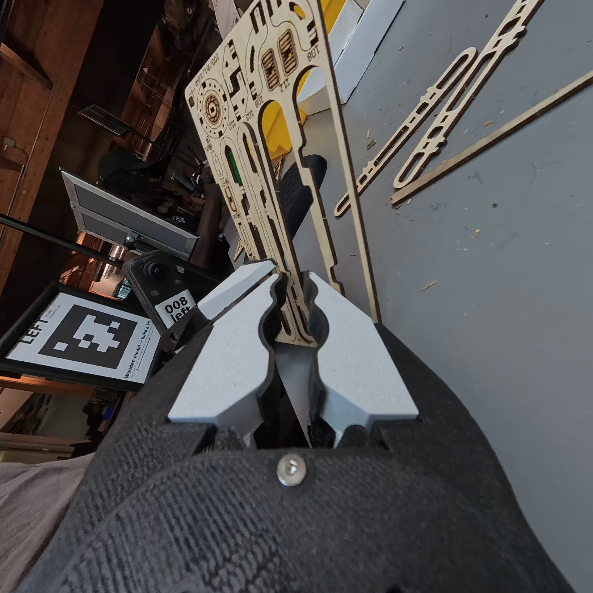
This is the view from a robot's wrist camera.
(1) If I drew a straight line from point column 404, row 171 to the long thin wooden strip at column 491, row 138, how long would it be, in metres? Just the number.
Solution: 0.051
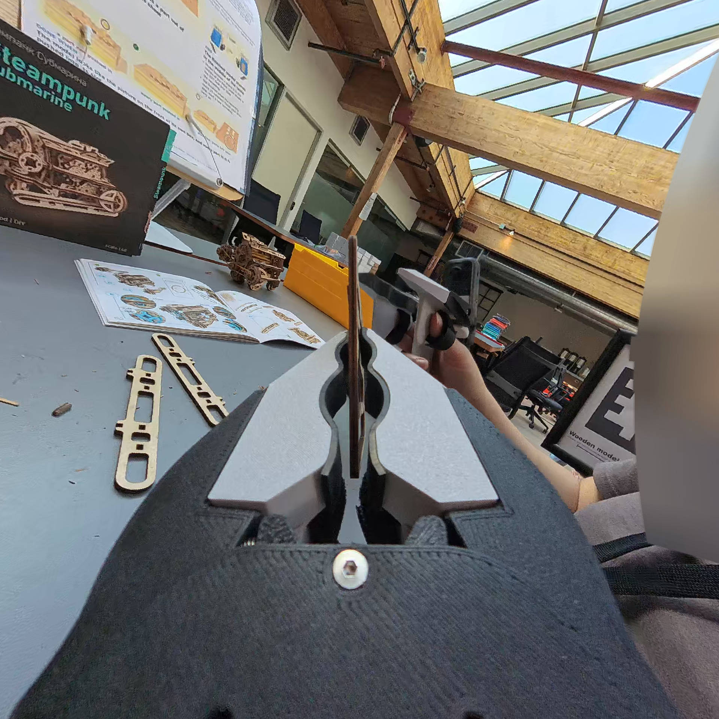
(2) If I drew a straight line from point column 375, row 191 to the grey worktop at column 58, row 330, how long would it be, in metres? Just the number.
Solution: 5.374
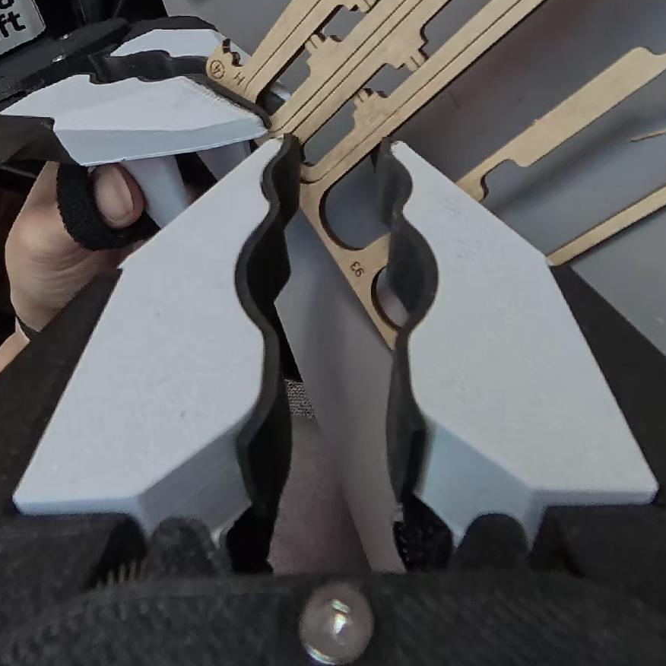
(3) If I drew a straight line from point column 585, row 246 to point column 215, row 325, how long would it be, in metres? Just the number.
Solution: 0.075
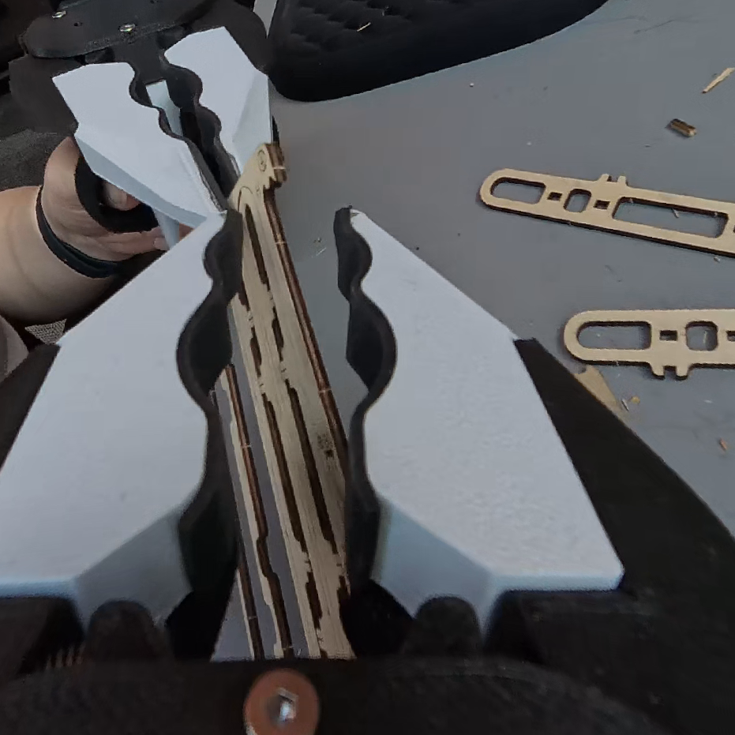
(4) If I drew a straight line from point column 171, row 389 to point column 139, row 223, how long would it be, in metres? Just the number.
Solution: 0.158
